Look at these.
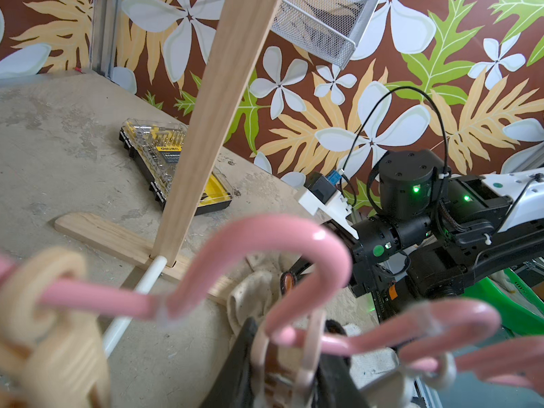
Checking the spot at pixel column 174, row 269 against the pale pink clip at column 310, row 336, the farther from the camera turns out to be the spot at pixel column 174, row 269.
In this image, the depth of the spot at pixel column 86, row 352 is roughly 76 mm.
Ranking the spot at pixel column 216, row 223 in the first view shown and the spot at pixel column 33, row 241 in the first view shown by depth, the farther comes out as the spot at pixel column 216, row 223 in the first view shown.
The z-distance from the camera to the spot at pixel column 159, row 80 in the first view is 583 mm.
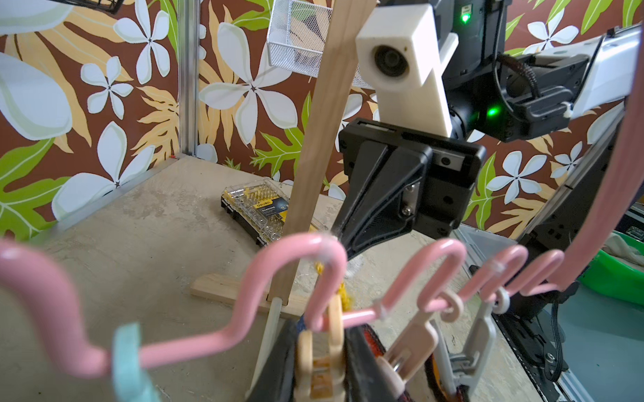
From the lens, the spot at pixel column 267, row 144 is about 659 mm away.
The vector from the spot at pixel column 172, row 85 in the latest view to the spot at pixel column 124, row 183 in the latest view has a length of 237 mm.
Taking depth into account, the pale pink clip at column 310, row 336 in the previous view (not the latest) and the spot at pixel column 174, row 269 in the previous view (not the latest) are 252 mm apart.
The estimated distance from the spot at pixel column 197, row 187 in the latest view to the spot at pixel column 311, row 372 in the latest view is 508 mm.
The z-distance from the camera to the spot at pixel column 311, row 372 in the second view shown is 74 mm.
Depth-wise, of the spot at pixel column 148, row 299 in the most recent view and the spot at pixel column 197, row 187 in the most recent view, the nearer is the spot at pixel column 148, row 299 in the most recent view.
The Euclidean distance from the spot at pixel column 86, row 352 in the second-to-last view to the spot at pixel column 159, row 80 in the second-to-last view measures 646 mm.
